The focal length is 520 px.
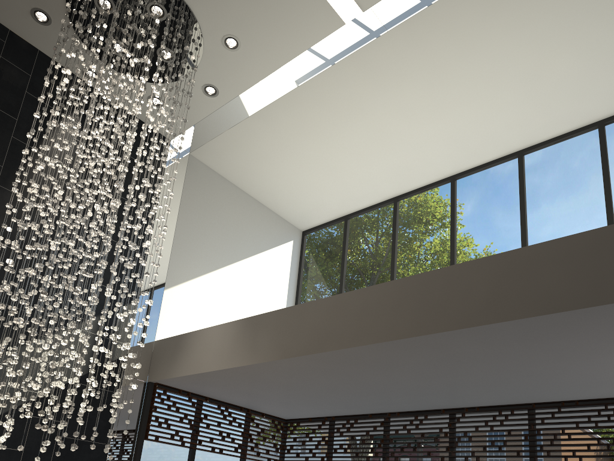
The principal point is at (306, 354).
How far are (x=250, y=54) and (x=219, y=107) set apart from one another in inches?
35.1

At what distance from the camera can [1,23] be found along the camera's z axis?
530 cm

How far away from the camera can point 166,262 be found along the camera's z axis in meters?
6.36

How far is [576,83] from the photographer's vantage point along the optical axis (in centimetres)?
527

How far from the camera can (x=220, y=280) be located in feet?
23.0

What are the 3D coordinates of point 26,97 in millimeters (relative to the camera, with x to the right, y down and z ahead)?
(-2878, -2633, 5297)

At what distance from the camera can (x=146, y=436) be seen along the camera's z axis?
574cm

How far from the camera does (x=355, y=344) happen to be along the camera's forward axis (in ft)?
13.4

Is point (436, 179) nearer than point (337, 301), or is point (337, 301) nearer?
point (337, 301)

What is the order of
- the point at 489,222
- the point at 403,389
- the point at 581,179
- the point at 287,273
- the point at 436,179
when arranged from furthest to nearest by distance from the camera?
the point at 287,273, the point at 436,179, the point at 489,222, the point at 581,179, the point at 403,389

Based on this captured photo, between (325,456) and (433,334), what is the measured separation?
3.54m

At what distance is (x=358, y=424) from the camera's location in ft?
22.0

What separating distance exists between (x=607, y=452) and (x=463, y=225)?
3.16 metres

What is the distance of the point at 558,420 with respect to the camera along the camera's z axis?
16.9 feet

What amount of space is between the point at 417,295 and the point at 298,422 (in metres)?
3.84

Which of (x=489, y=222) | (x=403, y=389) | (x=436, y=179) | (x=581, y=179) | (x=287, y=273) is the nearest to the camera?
(x=403, y=389)

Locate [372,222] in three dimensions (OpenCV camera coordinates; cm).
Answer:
(95, -193, 756)

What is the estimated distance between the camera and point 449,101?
5645 millimetres

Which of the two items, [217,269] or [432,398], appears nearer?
[432,398]

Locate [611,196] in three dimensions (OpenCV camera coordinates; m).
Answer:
(3.19, -1.66, 5.41)

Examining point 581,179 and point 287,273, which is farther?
point 287,273

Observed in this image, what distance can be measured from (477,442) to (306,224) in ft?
14.6

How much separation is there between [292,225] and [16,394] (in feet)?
18.7
